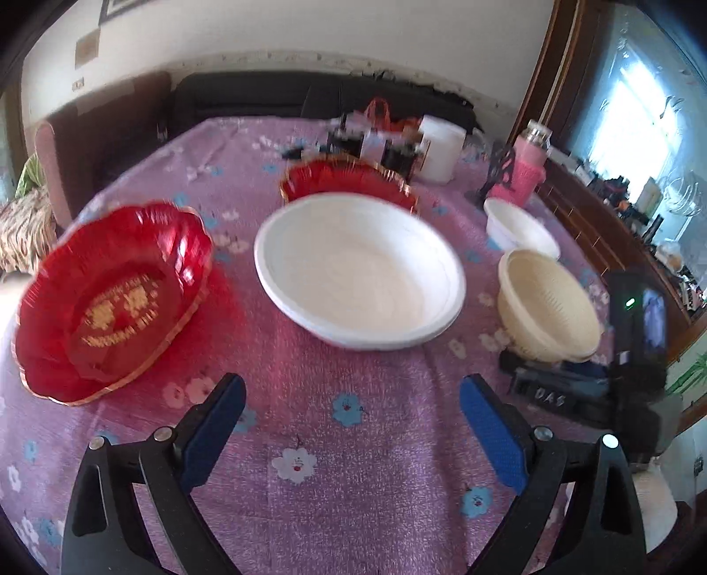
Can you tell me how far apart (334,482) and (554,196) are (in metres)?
1.405

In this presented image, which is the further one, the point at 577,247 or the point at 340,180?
the point at 577,247

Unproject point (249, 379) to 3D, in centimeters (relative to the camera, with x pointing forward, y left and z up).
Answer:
(16.6, 6.9, -5.4)

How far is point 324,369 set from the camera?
0.183m

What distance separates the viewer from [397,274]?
0.229m

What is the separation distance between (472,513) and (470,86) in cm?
199.5

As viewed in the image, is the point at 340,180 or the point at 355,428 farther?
the point at 340,180

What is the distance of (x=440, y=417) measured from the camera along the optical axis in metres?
0.172

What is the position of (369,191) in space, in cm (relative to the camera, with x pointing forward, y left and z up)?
(34.2, -2.2, 14.1)

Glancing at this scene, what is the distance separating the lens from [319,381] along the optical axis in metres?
0.176

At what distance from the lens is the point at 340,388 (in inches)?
6.91

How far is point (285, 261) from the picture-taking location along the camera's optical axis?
7.24 inches

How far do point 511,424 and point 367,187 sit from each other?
333 millimetres

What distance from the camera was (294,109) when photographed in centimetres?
115.6

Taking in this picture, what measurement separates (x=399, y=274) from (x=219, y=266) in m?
0.160

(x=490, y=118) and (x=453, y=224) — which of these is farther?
(x=490, y=118)

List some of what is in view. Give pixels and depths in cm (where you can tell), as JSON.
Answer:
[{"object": "cream bowl", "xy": [546, 305], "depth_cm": 27.3}, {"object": "large white bowl", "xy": [360, 274], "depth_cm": 22.7}, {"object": "small white bowl", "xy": [522, 230], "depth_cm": 35.9}, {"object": "red plate", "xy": [111, 301]}]

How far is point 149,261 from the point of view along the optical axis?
0.199 m
